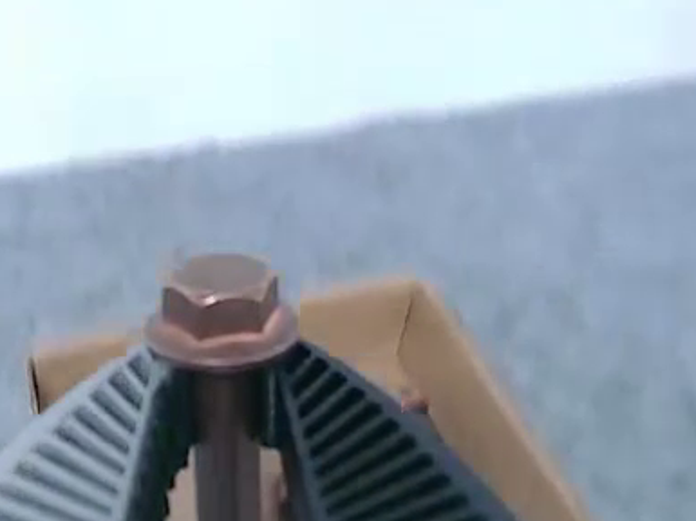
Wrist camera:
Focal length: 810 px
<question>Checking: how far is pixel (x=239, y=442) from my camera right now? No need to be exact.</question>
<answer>12 cm</answer>
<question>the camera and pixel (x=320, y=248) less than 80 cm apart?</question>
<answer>Yes</answer>
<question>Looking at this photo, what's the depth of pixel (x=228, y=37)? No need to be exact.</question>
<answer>40 cm</answer>
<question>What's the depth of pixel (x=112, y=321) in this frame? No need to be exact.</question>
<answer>34 cm</answer>
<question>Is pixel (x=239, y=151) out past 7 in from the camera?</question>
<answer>Yes</answer>
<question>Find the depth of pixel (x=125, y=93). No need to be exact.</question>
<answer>39 cm</answer>
